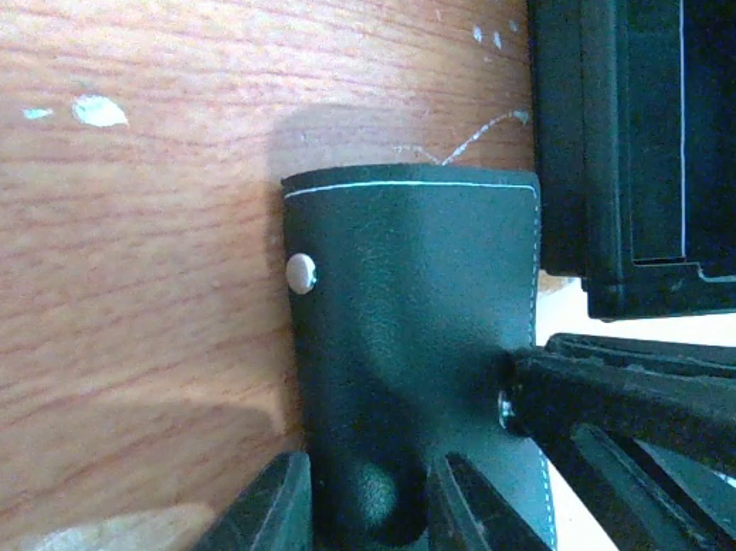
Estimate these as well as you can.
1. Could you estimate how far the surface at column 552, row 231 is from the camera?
6.5 inches
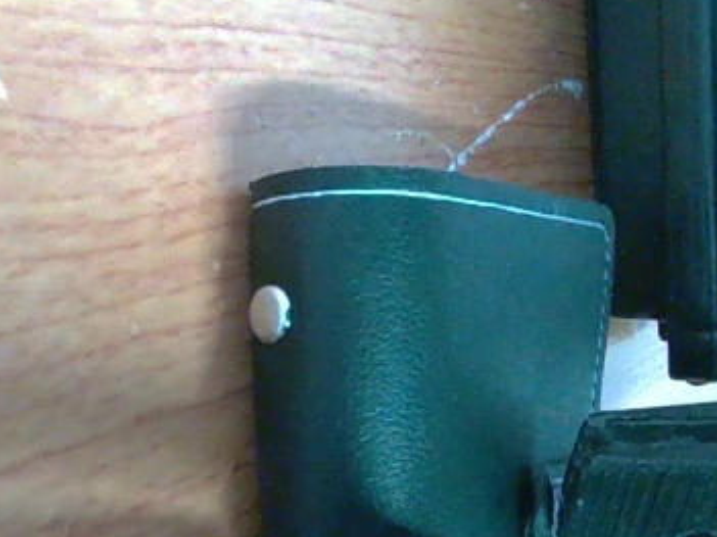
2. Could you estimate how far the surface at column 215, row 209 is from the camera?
3.3 inches
